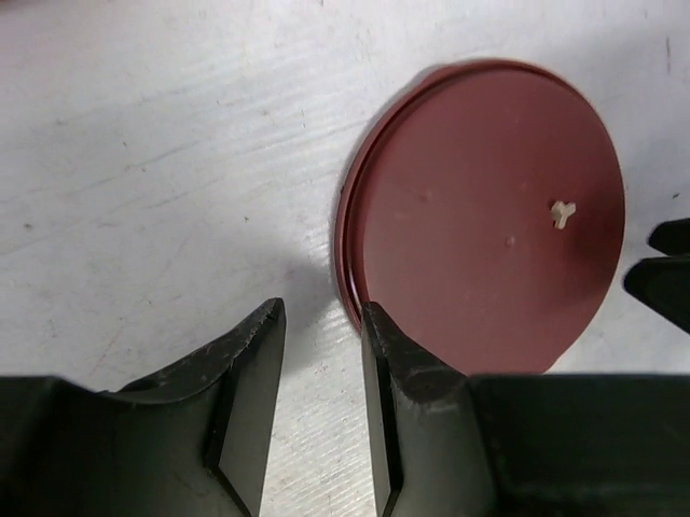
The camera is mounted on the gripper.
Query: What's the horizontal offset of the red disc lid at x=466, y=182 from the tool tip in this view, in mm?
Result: Right 55 millimetres
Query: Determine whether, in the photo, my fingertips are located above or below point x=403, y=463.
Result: Above
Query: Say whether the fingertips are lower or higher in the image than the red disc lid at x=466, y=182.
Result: Lower
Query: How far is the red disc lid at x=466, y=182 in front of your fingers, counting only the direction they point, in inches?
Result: Approximately 1.8 inches
